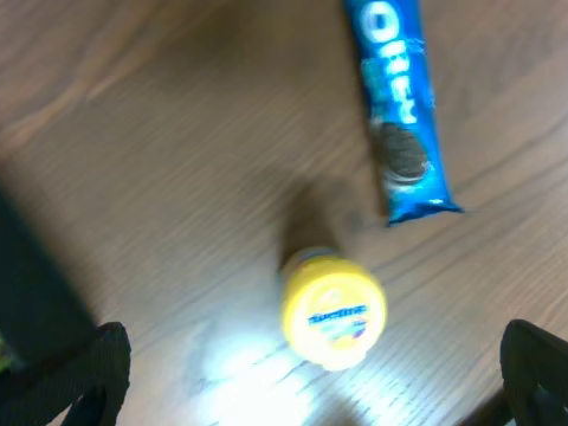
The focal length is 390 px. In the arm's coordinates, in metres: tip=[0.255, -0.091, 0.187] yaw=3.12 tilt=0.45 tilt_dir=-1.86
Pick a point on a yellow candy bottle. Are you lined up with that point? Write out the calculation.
Yellow candy bottle: pixel (333, 299)
Where the gripper would land: (279, 257)
Offset right in the image ~ 0.025 m
Offset up in the image ~ -0.012 m
Image right, in the arm's axes = (cos(yaw), sin(yaw)) = (cos(3.12), sin(3.12)) = (-1.000, 0.022)
Image up, in the arm's axes = (-sin(yaw), cos(yaw)) = (-0.022, -1.000)
Move = offset right * image right + offset up * image up = 0.025 * (-1.000, 0.022) + (-0.012) * (-0.022, -1.000) = (-0.025, 0.013) m
Goal = tip + move = (0.255, -0.091) + (-0.025, 0.013) = (0.230, -0.078) m
Distance to move = sqrt((-0.025)**2 + 0.013**2) = 0.028 m
Lined up (within 0.02 m)? 0.028 >= 0.02, so no
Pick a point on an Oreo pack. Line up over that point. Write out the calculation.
Oreo pack: pixel (386, 19)
Where the gripper would land: (279, 257)
Offset right in the image ~ 0.070 m
Offset up in the image ~ 0.165 m
Image right, in the arm's axes = (cos(yaw), sin(yaw)) = (cos(3.12), sin(3.12)) = (-1.000, 0.022)
Image up, in the arm's axes = (-sin(yaw), cos(yaw)) = (-0.022, -1.000)
Move = offset right * image right + offset up * image up = 0.070 * (-1.000, 0.022) + 0.165 * (-0.022, -1.000) = (-0.074, -0.163) m
Goal = tip + move = (0.255, -0.091) + (-0.074, -0.163) = (0.181, -0.254) m
Distance to move = sqrt((-0.074)**2 + (-0.163)**2) = 0.179 m
Lined up before moving (within 0.02 m)? 0.179 >= 0.02, so no
